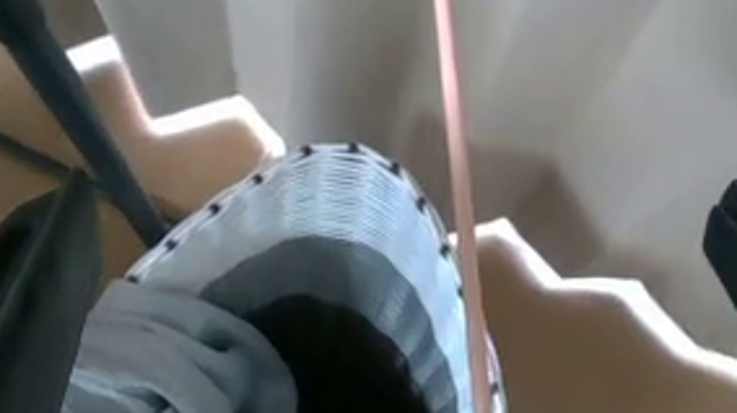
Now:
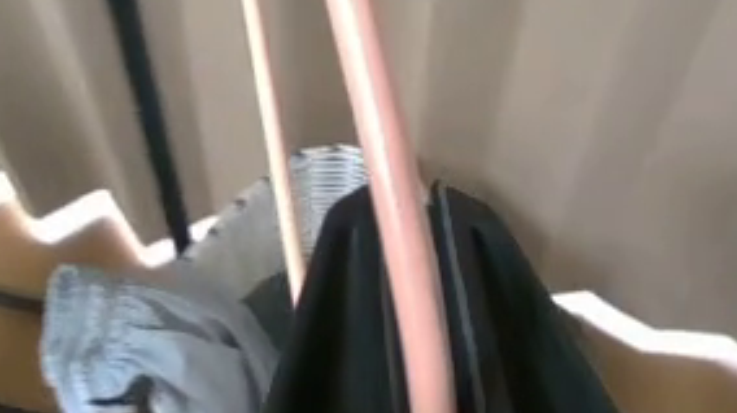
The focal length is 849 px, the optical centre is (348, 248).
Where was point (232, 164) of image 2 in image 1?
[257, 77]
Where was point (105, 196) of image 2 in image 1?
[112, 44]
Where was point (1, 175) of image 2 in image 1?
out of view
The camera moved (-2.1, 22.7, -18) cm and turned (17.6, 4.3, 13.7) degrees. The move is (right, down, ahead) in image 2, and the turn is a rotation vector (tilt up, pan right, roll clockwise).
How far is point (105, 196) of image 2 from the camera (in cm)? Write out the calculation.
Match in image 1: (112, 44)
Lens distortion: small
With the camera's turn undone = (112, 44) rotated by (-17.6, -4.3, -13.7) degrees = (35, 374)
Parallax in y = 374 - 196 = 178 px
Pixels from centre = 374 - 248 = 126 px
Depth = (focal length * move down - pixels from centre * move ahead) / parallax = (849 * 22.7 - 126 * (-18)) / 178 = (19272.3 - (-2268)) / 178 = 21540.3 / 178 = 121.0 cm
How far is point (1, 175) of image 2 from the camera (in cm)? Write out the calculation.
Match in image 1: out of view, so can't triangulate
Depth by eye ≈ 117.2 cm
